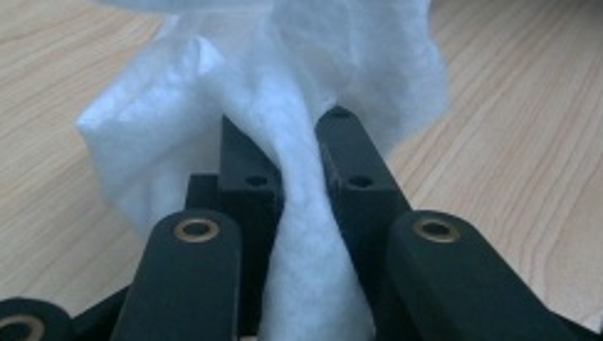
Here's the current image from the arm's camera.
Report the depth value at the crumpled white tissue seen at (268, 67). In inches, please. 3.9 inches.
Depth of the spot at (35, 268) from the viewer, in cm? 15.7 centimeters.
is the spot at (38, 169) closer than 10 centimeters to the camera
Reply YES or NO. NO.
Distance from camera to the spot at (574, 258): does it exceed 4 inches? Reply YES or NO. YES.
